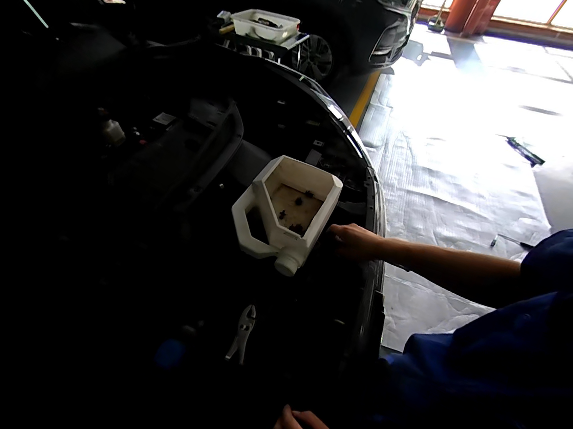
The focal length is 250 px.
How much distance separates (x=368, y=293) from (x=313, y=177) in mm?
313

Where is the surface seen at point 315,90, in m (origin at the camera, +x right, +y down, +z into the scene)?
(0.108, -0.469, 0.956)

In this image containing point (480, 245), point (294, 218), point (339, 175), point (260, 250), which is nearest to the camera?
point (260, 250)

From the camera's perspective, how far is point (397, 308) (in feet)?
4.72

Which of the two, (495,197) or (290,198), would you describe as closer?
(290,198)

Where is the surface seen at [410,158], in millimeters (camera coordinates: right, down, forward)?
(1098, -494, 2230)

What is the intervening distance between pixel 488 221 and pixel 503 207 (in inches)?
10.72

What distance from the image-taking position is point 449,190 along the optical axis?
2.05m

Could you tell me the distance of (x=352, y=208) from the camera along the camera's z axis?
0.72 meters

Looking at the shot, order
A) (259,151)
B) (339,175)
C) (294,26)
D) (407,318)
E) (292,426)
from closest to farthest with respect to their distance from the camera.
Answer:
(292,426) < (339,175) < (259,151) < (407,318) < (294,26)

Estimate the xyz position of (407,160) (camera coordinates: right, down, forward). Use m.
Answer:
(1.052, -0.471, 2.203)

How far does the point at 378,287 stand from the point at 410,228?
1.34 m

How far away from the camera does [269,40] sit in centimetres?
185.9

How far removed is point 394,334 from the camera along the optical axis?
4.318ft

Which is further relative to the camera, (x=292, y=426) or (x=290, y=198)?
(x=290, y=198)

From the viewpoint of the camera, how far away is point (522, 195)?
211.3cm

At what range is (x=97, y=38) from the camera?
3.046 ft

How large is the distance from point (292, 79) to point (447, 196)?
65.00 inches

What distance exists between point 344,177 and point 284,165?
0.695 feet

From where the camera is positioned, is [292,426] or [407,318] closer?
[292,426]

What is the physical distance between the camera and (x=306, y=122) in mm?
921

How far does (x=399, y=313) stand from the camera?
4.631 feet

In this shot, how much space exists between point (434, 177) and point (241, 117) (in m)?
1.85
